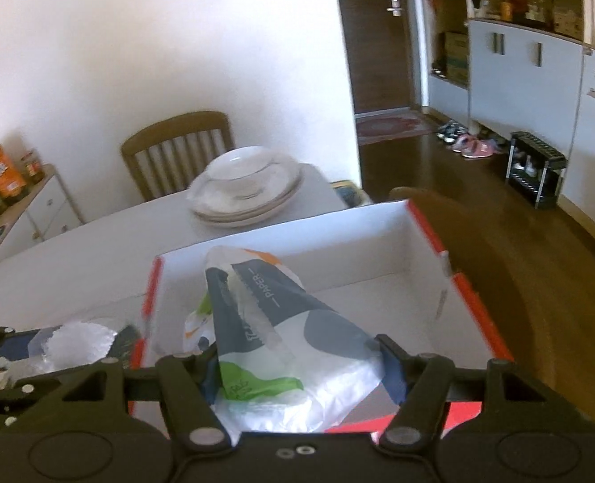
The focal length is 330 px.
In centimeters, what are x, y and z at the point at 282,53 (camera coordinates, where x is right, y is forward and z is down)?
(-5.9, 110.8, -70.7)

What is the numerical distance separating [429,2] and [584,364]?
9.174 ft

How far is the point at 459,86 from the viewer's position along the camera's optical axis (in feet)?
7.20

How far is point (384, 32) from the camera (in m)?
2.45

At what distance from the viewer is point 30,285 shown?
0.55m

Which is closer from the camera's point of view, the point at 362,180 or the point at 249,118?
the point at 249,118

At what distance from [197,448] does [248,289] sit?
0.270 feet

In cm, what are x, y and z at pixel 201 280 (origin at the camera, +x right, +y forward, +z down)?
(-11.0, 36.9, 4.4)

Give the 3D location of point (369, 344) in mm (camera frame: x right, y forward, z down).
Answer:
(26, 115, 37)

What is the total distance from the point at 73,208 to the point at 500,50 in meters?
2.55

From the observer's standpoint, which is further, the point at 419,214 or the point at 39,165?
the point at 39,165

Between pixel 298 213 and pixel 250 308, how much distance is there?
0.43m

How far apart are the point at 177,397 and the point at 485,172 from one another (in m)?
2.30

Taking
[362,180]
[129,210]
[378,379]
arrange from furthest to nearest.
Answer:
1. [362,180]
2. [129,210]
3. [378,379]

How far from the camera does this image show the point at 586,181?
4.082ft

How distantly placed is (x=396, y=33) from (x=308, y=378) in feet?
10.39

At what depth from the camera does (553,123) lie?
1381 millimetres

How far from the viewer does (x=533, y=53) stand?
1316mm

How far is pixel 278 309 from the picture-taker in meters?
0.12

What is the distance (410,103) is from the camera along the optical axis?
9.505 ft

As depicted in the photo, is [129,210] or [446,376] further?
[129,210]

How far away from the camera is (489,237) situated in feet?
1.23

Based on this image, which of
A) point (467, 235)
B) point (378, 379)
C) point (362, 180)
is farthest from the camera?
point (362, 180)
